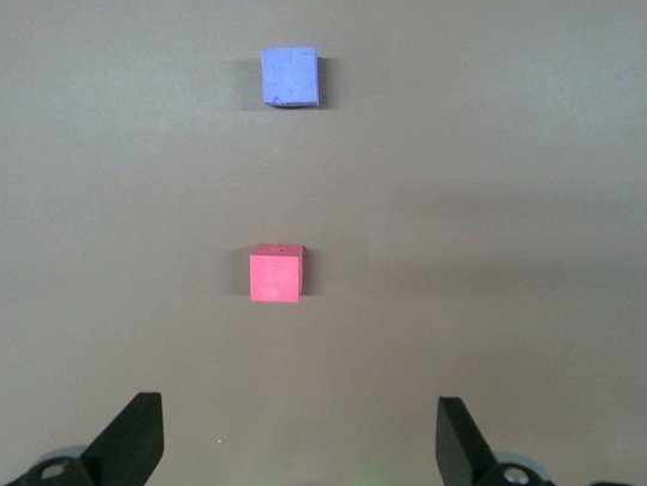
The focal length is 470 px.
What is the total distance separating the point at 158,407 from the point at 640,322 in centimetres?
69.1

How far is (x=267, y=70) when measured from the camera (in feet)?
1.706

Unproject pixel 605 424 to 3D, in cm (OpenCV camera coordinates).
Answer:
(41.1, 26.4, 66.6)

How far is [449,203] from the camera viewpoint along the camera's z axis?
1.988 ft

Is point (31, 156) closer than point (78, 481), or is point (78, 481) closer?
point (78, 481)

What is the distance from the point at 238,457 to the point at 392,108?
546mm

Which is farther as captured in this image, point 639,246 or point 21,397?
point 21,397

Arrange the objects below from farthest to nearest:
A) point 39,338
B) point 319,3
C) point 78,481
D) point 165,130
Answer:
1. point 39,338
2. point 165,130
3. point 319,3
4. point 78,481

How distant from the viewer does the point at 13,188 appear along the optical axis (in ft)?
2.024

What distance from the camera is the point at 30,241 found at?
2.073 ft

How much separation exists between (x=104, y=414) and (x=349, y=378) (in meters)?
0.367

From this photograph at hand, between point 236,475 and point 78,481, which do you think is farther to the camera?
point 236,475

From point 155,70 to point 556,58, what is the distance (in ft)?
1.619

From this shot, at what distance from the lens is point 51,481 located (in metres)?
0.100

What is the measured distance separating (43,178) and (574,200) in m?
0.695

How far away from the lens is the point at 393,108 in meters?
0.583

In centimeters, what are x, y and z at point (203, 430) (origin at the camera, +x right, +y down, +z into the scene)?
(-17.7, 27.7, 68.7)

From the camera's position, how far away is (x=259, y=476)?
0.701 meters

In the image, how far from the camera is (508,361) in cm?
65.0

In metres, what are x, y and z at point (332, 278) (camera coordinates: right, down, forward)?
(0.012, 0.048, 0.632)

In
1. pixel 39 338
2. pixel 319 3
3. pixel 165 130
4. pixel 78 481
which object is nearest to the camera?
pixel 78 481

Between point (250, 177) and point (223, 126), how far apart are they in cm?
7.2

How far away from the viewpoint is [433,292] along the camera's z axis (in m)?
0.632
